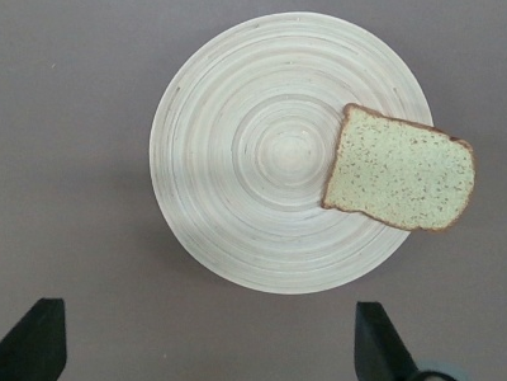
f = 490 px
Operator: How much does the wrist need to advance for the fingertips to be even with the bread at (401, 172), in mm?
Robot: 340 mm
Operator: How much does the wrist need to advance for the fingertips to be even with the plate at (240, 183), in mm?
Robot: 376 mm
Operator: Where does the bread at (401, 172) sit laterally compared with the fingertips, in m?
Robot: right 0.172 m
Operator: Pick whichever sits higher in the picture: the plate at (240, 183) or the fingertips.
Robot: the plate at (240, 183)
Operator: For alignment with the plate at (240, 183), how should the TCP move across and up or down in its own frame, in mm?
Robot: right 6 mm, down 35 mm
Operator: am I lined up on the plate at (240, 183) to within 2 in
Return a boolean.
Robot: true
